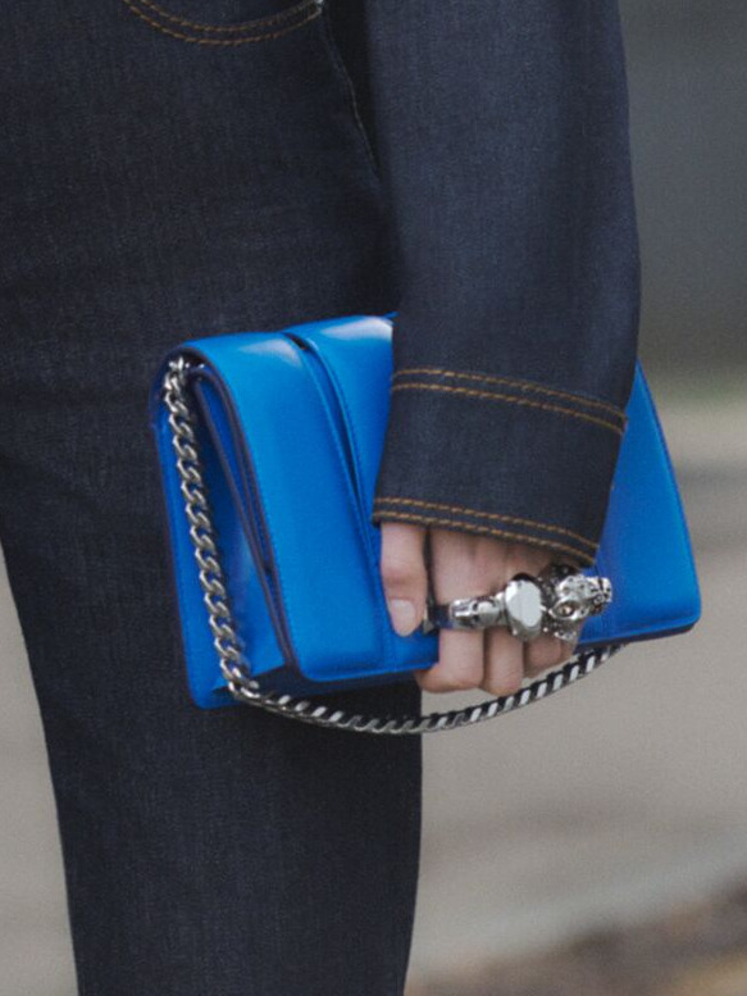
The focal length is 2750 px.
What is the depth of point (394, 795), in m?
1.419
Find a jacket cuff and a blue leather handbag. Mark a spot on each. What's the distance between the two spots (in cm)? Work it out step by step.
Jacket cuff: at (497, 459), depth ~ 125.9 cm
Blue leather handbag: at (323, 544), depth ~ 129.7 cm
Difference in the image plane ~ 9.0 cm
Depth difference = 129.7 - 125.9 = 3.8 cm
Distance = sqrt(difference in the image plane**2 + depth difference**2) = sqrt(9.0**2 + 3.8**2) = 9.8 cm
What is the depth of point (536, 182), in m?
1.267
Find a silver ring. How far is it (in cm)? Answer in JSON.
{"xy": [528, 604], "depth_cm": 125.9}
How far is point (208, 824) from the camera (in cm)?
137.6
